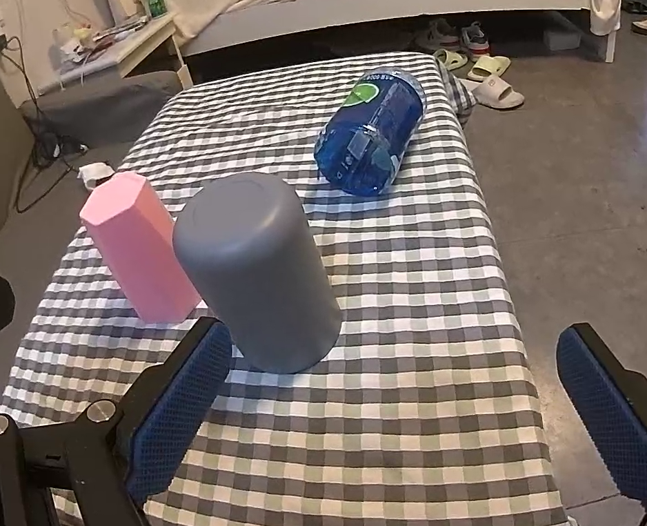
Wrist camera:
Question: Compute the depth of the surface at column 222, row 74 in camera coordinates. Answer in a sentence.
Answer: In camera coordinates, the surface at column 222, row 74 has a depth of 1870 millimeters.

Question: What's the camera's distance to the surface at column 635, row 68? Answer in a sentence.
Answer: The z-distance from the camera to the surface at column 635, row 68 is 1337 millimeters.

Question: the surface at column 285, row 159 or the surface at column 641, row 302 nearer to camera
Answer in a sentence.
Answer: Comparing the surface at column 285, row 159 and the surface at column 641, row 302, the smaller distance from the camera belongs to the surface at column 285, row 159.

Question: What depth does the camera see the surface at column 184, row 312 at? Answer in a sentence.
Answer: The picture puts the surface at column 184, row 312 at a depth of 301 millimeters.

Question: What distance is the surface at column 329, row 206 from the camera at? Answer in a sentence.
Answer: The surface at column 329, row 206 lies at roughly 349 millimeters from the camera.

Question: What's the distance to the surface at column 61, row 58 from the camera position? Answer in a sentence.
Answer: The camera sees the surface at column 61, row 58 at a depth of 1163 millimeters.

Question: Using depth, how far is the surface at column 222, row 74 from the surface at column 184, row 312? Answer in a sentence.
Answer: Measured in 3D, the distance from the surface at column 222, row 74 to the surface at column 184, row 312 is 1863 millimeters.

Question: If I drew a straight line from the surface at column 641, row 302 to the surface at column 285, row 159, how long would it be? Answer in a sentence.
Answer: The surface at column 285, row 159 lies at a distance from the surface at column 641, row 302 of about 801 millimeters.

